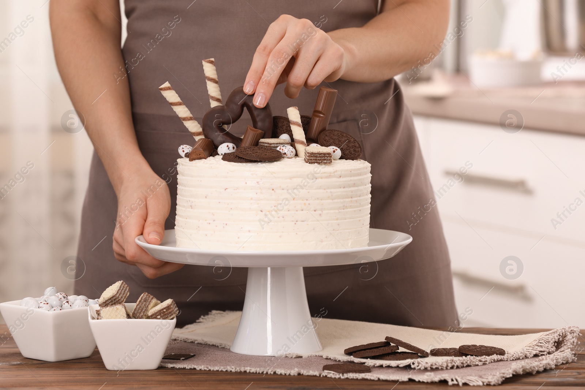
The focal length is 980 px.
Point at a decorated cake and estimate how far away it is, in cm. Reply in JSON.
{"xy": [268, 178], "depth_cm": 101.6}
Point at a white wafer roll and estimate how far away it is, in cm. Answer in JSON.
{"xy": [181, 110], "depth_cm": 113.1}
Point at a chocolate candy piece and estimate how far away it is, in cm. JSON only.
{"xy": [233, 116], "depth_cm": 109.7}
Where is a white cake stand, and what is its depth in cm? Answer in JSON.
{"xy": [278, 287], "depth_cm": 108.0}
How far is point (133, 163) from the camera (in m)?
1.195
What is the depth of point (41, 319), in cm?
101.9
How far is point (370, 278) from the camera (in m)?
1.322
